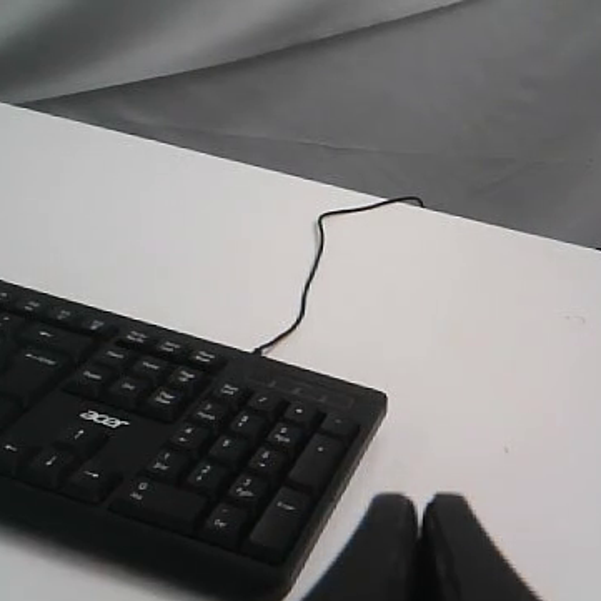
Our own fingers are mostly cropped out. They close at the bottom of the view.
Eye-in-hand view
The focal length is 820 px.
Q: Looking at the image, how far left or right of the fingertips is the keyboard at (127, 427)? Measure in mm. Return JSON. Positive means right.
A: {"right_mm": -126}
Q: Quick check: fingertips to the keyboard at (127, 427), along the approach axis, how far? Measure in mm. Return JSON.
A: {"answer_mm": 241}
